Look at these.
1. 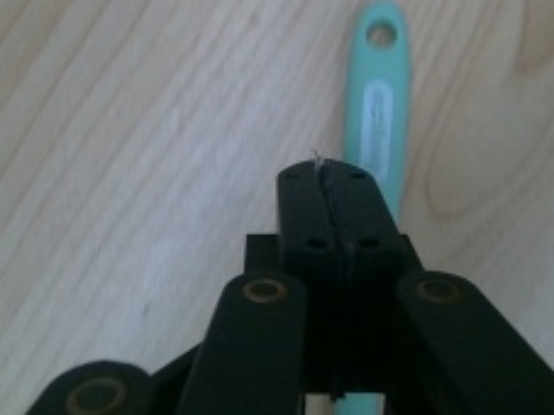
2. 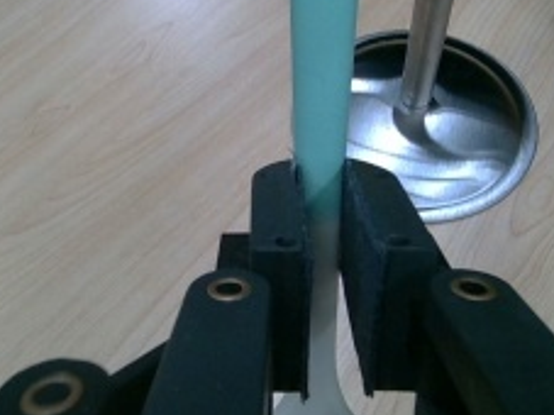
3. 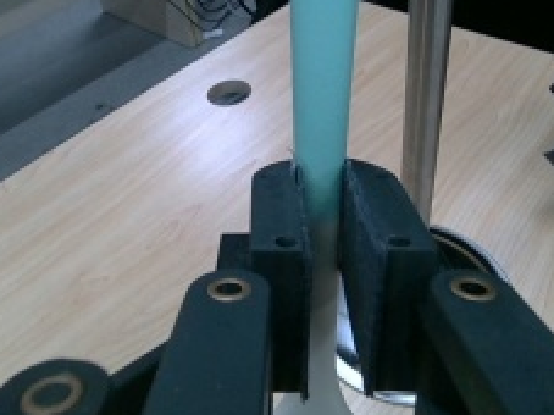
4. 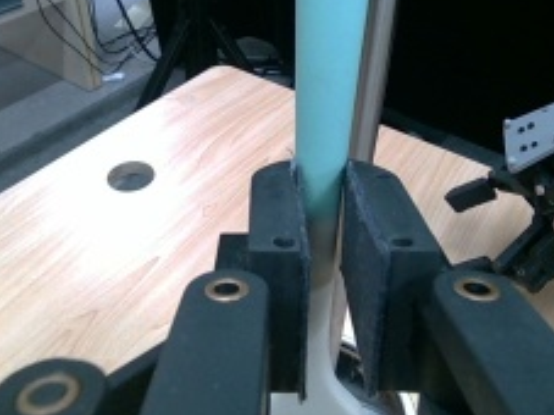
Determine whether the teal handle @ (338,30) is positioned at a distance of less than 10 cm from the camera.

yes

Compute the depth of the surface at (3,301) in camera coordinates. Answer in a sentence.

The z-distance from the camera to the surface at (3,301) is 43.6 cm.

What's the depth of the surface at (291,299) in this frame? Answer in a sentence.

From the look of it, the surface at (291,299) is 7.9 cm from the camera.

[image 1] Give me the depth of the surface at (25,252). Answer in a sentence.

Relative to the camera, the surface at (25,252) sits at a depth of 13.9 cm.

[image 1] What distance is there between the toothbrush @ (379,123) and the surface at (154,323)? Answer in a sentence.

Taking depth into account, the toothbrush @ (379,123) and the surface at (154,323) are 7.7 cm apart.

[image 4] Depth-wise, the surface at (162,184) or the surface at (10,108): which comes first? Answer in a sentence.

Out of the surface at (162,184) and the surface at (10,108), closest to the camera is the surface at (162,184).

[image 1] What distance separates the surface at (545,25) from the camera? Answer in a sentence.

From where the picture was taken, the surface at (545,25) is about 13.0 cm away.

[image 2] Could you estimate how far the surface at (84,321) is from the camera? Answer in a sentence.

The depth of the surface at (84,321) is 28.6 cm.

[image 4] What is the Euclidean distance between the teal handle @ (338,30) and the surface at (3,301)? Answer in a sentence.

The teal handle @ (338,30) and the surface at (3,301) sit about 43.9 cm from each other.

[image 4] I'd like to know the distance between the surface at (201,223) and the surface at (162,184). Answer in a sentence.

Going straight from the surface at (201,223) to the surface at (162,184) covers 7.2 cm.

